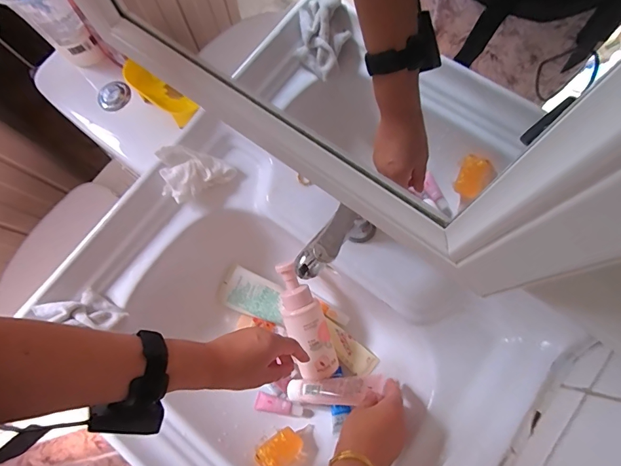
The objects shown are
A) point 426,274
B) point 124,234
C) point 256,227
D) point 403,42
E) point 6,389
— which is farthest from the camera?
point 256,227

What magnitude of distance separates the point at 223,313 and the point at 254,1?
63.73 inches

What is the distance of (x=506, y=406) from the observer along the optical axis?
1.560 feet

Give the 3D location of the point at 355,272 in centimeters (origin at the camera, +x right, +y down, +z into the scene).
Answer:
(6.3, 5.6, 54.6)

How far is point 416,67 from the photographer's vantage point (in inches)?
18.25

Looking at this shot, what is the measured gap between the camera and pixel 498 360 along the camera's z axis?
0.508 meters

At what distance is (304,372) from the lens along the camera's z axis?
0.609 metres

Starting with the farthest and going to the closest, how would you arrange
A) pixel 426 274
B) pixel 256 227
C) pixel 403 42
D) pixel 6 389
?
pixel 256 227 > pixel 426 274 > pixel 403 42 > pixel 6 389

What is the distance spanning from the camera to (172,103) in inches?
25.55

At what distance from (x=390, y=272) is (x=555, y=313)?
208 millimetres

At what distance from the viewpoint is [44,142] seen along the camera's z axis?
60.61 inches

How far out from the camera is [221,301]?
2.134 ft

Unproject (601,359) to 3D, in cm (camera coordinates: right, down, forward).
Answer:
(31.8, 13.9, 42.5)

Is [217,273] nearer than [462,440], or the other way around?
[462,440]

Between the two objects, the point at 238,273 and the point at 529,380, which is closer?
the point at 529,380

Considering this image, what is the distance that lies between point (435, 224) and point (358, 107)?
1.726 feet

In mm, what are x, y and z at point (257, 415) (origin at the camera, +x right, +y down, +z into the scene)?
(-81, 277, 590)

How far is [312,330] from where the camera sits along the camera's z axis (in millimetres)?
577

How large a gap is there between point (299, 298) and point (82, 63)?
569 millimetres

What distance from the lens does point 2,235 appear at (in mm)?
1126

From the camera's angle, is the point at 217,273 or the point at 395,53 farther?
the point at 217,273

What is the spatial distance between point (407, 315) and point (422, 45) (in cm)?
34.4
